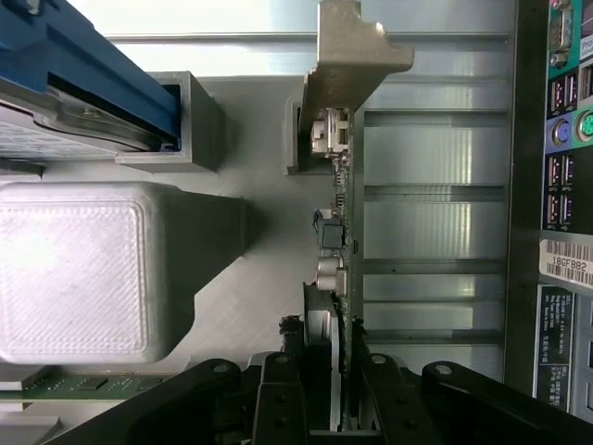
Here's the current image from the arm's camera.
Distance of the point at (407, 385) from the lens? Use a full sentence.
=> Along the camera's viewing axis, the point at (407, 385) is 0.091 meters out.
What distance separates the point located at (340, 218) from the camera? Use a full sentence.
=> The distance between the lens and the point located at (340, 218) is 0.133 meters.
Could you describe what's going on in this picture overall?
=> A black gripper at the bottom of the view is around the edge of a thin circuit board with a metal bracket at its far end, seen from above. To the left are a pale, rounded block-like object and a blue item sitting in a grey holder. On the right are a ridged metallic surface and a panel with computer ports and a barcode label.
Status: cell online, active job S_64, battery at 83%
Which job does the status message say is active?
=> Job S_64
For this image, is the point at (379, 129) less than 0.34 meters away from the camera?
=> Yep
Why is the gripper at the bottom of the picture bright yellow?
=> It isn't yellow; it's black.
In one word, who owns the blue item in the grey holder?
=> Unknown
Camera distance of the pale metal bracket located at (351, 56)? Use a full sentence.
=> The pale metal bracket located at (351, 56) lies at roughly 0.070 meters from the camera.
